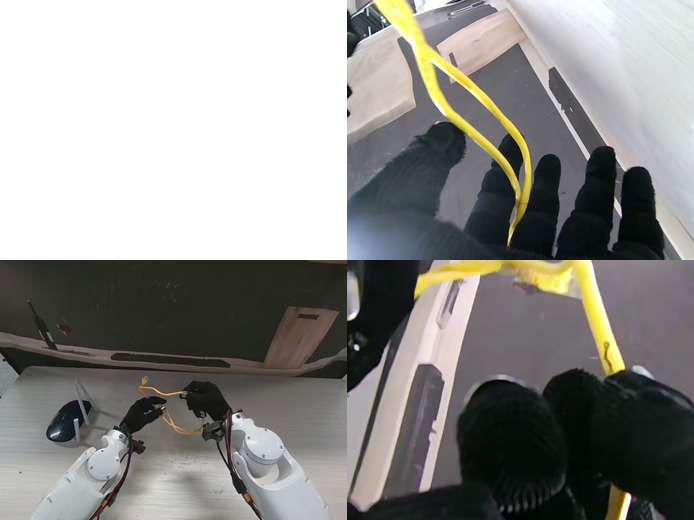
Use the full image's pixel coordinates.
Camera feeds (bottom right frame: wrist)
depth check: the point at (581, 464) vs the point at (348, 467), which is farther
The point at (348, 467)
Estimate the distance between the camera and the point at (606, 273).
76.7 centimeters
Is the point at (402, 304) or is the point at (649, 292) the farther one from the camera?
The point at (649, 292)
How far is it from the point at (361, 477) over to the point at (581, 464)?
54.0 centimeters
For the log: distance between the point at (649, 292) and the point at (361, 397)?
47.2 centimeters
